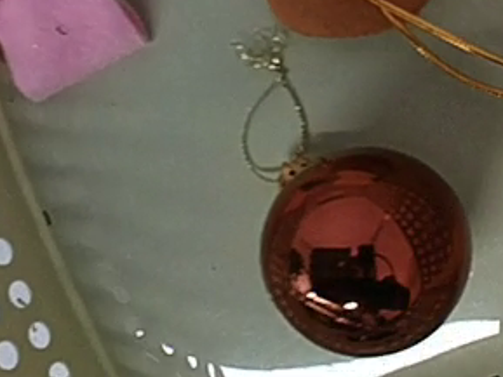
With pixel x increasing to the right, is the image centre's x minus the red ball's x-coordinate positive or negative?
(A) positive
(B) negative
B
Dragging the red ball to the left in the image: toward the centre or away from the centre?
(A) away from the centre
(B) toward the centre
B
